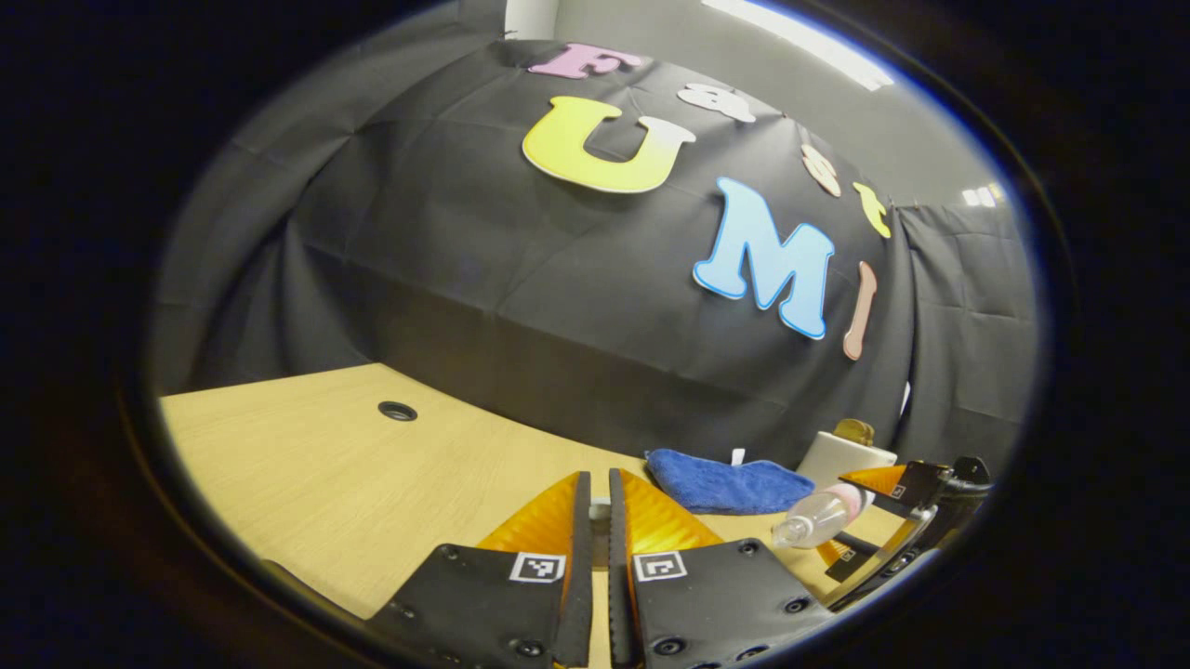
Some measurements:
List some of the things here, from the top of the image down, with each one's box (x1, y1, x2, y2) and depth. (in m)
yellow letter U: [522, 96, 695, 193], 0.474 m
blue letter M: [694, 177, 834, 339], 0.538 m
blue cloth: [645, 449, 813, 515], 0.372 m

